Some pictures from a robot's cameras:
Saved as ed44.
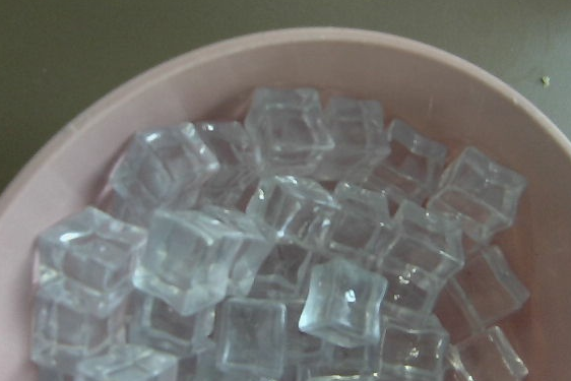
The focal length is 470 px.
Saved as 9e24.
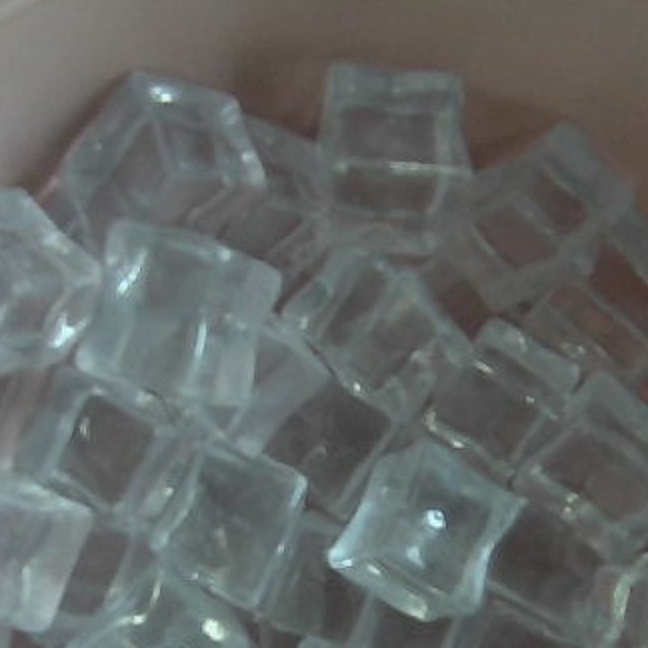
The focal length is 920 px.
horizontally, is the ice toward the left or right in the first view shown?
Right.
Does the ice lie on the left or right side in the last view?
Left.
